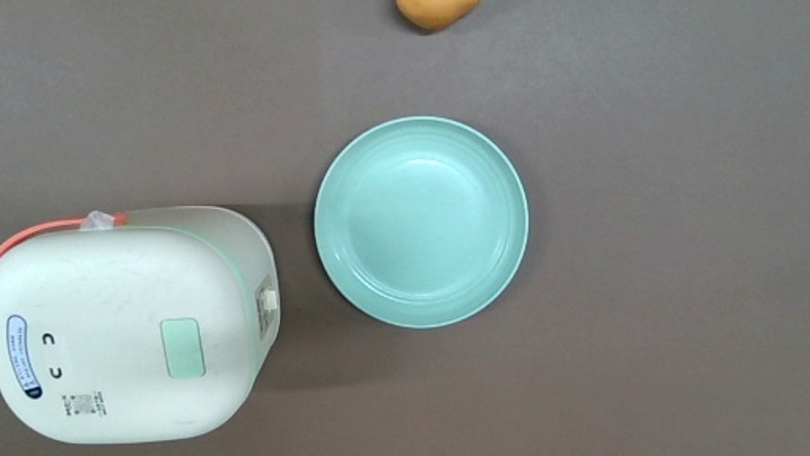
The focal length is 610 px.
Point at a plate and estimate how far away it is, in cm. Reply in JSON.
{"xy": [422, 206], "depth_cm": 57.8}
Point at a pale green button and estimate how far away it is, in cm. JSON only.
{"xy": [180, 332], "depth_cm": 42.3}
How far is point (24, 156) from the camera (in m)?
0.57
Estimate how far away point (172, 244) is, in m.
0.42
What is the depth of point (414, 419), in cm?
64.6
